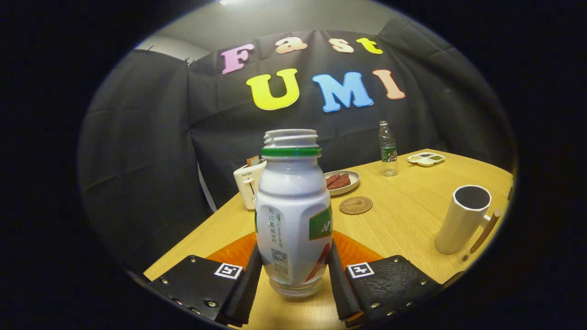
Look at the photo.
Prompt: How far are the round cork coaster @ (355, 205) and the cream toaster @ (248, 184) from each other (cm)?
Response: 32.2

Prompt: depth of the small divided dish @ (426, 158)
Give it in cm.
Response: 52.3

Prompt: I'd like to know which is nearer the camera: the round cork coaster @ (355, 205) or the cream toaster @ (248, 184).
Response: round cork coaster

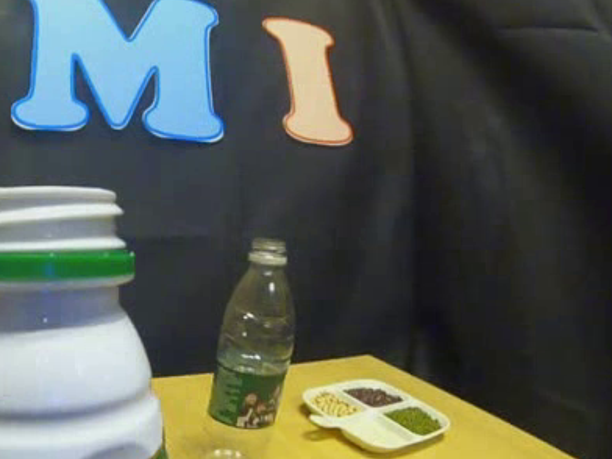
Prompt: How far are the divided snack dish @ (377, 416) and point (384, 10) from each other (cm)?
Response: 110.3

Prompt: depth of the divided snack dish @ (377, 416)
Give it in cm.
Response: 55.8

Prompt: I'd like to know which is nearer the camera: point (394, 238) or point (14, 259).
Response: point (14, 259)

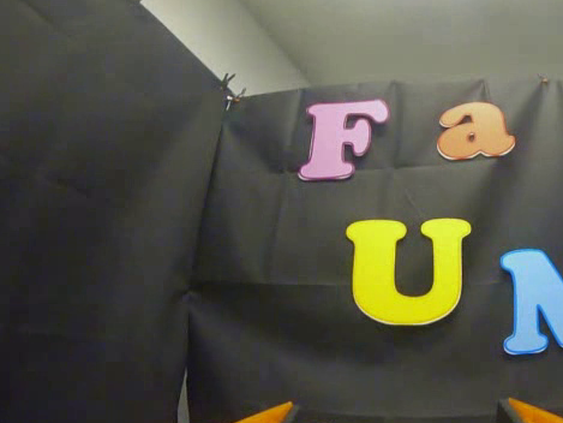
Prompt: How far are point (352, 88) and point (430, 216) from each other (cm)?
Response: 64.5

Prompt: depth of point (430, 216)
Give it in cm.
Response: 97.6

Prompt: I'd like to know which is nearer the camera: point (334, 30) or point (137, 73).
Response: point (137, 73)

